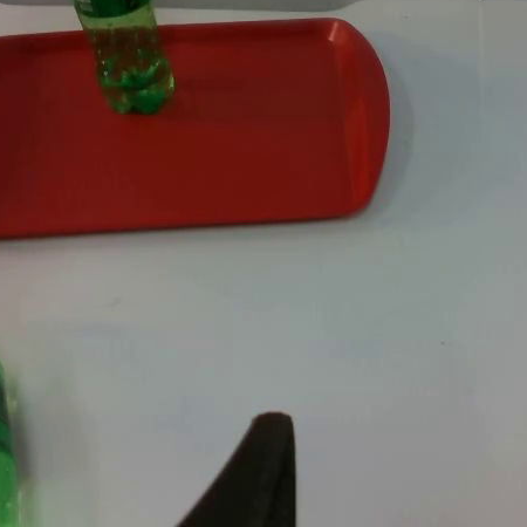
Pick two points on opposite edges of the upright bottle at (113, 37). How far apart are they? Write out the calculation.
True size ≈ 5.4 cm
Edges: (90, 43), (157, 27)
Size in pixels = sqrt((157 - 90)^2 + (43 - 27)^2) = 69 px
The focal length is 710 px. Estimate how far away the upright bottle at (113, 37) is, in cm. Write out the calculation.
Distance from the camera = focal length * true size / size in pixels = 710 * 5.4 / 69 = 55.6 cm
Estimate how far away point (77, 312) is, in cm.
48.7
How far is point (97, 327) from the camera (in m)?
0.479
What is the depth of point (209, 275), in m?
0.503
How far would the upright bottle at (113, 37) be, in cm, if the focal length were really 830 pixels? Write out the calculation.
Distance from the camera = focal length * true size / size in pixels = 830 * 5.4 / 69 = 65.0 cm
